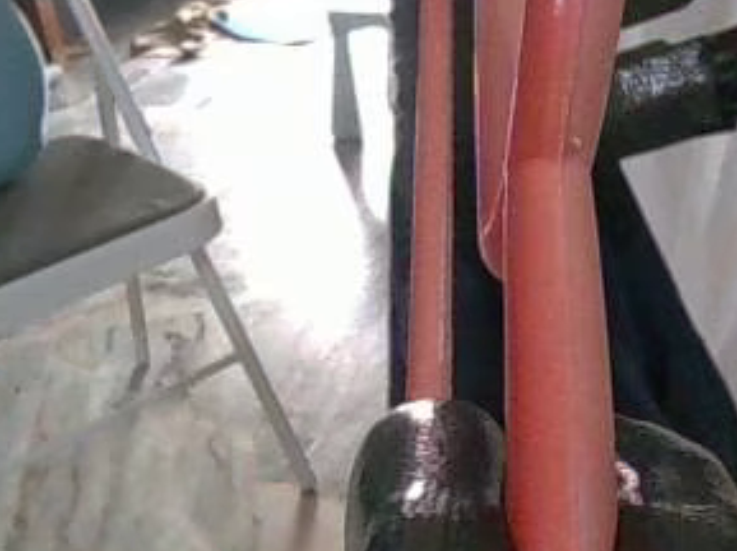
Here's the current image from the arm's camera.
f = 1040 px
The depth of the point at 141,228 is 1.034m.
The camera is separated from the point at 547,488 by 0.070m.
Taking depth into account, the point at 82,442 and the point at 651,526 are 1.350m apart.
